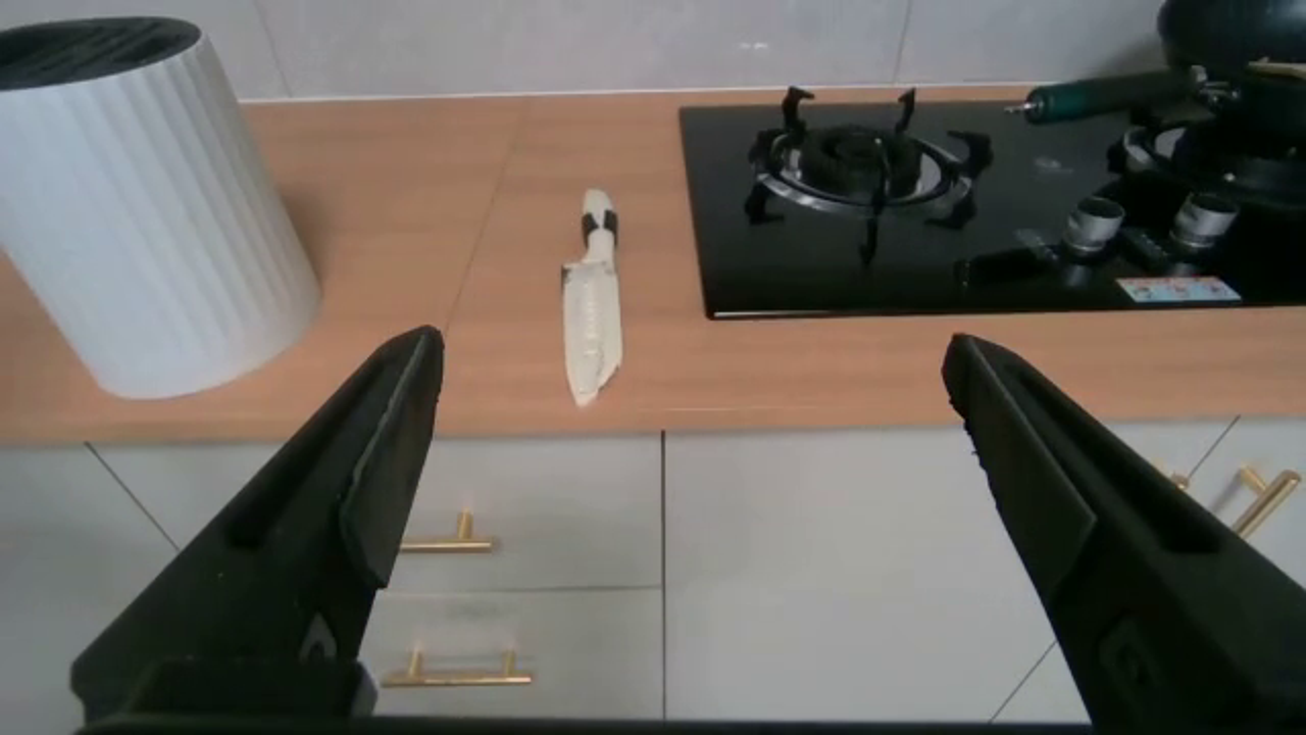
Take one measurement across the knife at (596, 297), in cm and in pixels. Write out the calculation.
True size ≈ 3.9 cm
Edges: (562, 297), (619, 297)
Size in pixels = 619 - 562 = 57 px
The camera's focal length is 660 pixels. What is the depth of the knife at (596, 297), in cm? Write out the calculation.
Depth = focal length * true size / size in pixels = 660 * 3.9 / 57 = 45.2 cm
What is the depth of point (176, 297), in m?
0.39
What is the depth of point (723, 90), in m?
0.83
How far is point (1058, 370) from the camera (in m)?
0.41
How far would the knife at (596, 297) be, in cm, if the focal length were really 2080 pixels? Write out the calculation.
Depth = focal length * true size / size in pixels = 2080 * 3.9 / 57 = 142.3 cm
